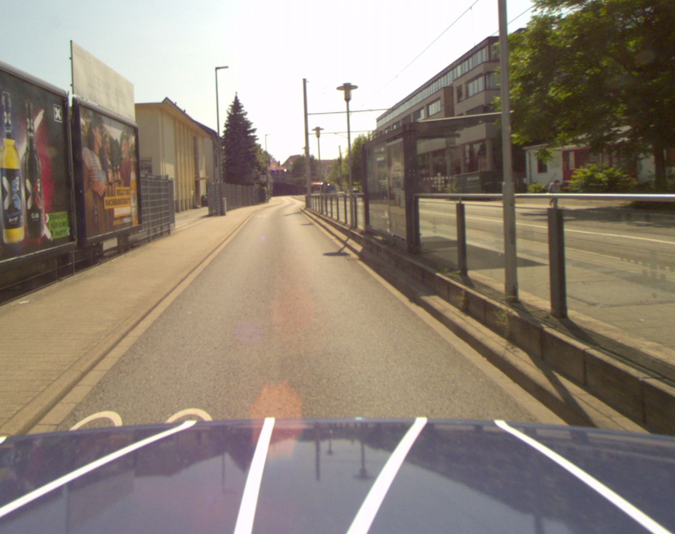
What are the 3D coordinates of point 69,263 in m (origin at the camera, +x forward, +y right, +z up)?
(7.46, -4.81, 0.03)

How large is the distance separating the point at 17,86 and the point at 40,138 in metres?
0.95

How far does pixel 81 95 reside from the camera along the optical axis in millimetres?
7609

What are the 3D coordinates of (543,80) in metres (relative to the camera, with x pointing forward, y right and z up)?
(24.81, 10.87, 10.13)

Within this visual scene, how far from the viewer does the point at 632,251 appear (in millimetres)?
9467

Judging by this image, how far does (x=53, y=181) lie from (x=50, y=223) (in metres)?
0.73

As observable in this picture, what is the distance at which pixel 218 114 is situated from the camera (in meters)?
25.6

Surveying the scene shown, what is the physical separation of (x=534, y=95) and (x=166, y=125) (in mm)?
21867

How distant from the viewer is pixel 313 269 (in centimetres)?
941

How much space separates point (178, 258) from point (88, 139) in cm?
370

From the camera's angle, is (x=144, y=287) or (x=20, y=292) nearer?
(x=20, y=292)

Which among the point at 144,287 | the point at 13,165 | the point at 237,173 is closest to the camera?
the point at 13,165

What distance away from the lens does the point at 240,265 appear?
1015 centimetres

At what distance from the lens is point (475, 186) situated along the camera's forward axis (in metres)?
40.8

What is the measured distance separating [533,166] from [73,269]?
134ft

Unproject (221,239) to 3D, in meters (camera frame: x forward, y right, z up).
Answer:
(14.61, -3.96, 0.89)

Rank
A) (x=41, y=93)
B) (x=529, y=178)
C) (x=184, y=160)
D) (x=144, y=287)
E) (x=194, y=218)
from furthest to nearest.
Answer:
(x=529, y=178) → (x=184, y=160) → (x=194, y=218) → (x=144, y=287) → (x=41, y=93)

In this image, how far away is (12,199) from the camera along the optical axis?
5.54 m

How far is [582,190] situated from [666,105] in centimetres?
1029

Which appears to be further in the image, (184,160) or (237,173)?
(237,173)

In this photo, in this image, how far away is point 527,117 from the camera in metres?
21.5

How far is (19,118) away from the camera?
566 cm

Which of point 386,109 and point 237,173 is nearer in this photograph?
point 386,109
